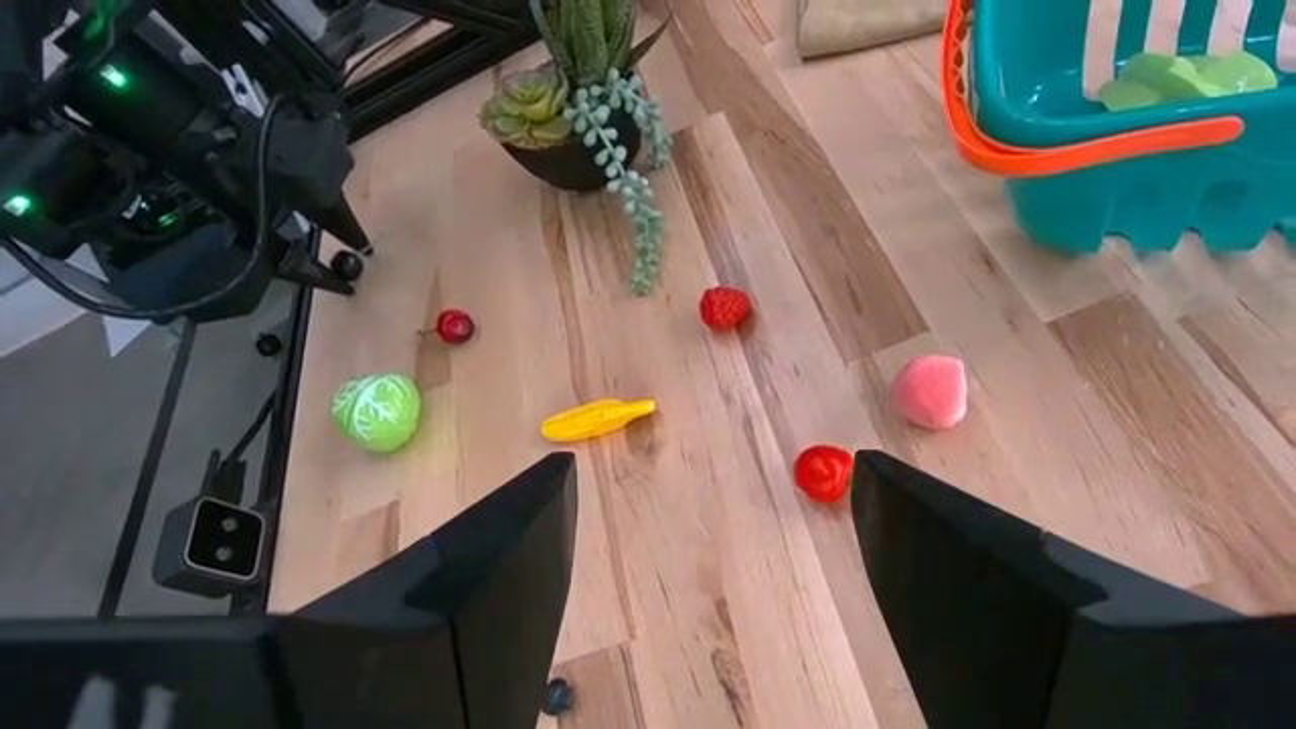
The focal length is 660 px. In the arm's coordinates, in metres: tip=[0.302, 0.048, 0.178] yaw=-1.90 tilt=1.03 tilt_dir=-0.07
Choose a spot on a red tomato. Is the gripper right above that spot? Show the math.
Red tomato: at (825, 464)
Spot straight below the gripper: (880, 675)
Offset right in the image ≈ -0.005 m
Offset up in the image ≈ 0.081 m
Image right, in the arm's axes = (cos(yaw), sin(yaw)) = (cos(-1.90), sin(-1.90)) = (-0.323, -0.946)
Image up, in the arm's axes = (-sin(yaw), cos(yaw)) = (0.946, -0.323)
Move = offset right × image right + offset up × image up = -0.005 × (-0.323, -0.946) + 0.081 × (0.946, -0.323) = (0.078, -0.021) m
Goal = tip + move = (0.302, 0.048) + (0.078, -0.021) = (0.380, 0.027) m
Length of the move = √(0.078² + (-0.021)²) = 0.081 m
Lined up (within 0.02 m)? 0.081 ≥ 0.02, so no
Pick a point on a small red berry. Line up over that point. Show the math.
Small red berry: at (456, 327)
Spot straight below the gripper: (880, 675)
Offset right in the image ≈ -0.222 m
Offset up in the image ≈ 0.217 m
Image right, in the arm's axes = (cos(yaw), sin(yaw)) = (cos(-1.90), sin(-1.90)) = (-0.323, -0.946)
Image up, in the arm's axes = (-sin(yaw), cos(yaw)) = (0.946, -0.323)
Move = offset right × image right + offset up × image up = -0.222 × (-0.323, -0.946) + 0.217 × (0.946, -0.323) = (0.277, 0.140) m
Goal = tip + move = (0.302, 0.048) + (0.277, 0.140) = (0.579, 0.188) m
Length of the move = √(0.277² + 0.140²) = 0.310 m
Lined up to begin with (within 0.02 m)? 0.310 ≥ 0.02, so no
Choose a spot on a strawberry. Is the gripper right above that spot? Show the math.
Strawberry: at (725, 304)
Spot straight below the gripper: (880, 675)
Offset right in the image ≈ -0.043 m
Offset up in the image ≈ 0.179 m
Image right, in the arm's axes = (cos(yaw), sin(yaw)) = (cos(-1.90), sin(-1.90)) = (-0.323, -0.946)
Image up, in the arm's axes = (-sin(yaw), cos(yaw)) = (0.946, -0.323)
Move = offset right × image right + offset up × image up = -0.043 × (-0.323, -0.946) + 0.179 × (0.946, -0.323) = (0.183, -0.017) m
Goal = tip + move = (0.302, 0.048) + (0.183, -0.017) = (0.485, 0.031) m
Length of the move = √(0.183² + (-0.017)²) = 0.184 m
Lined up (within 0.02 m)? 0.184 ≥ 0.02, so no
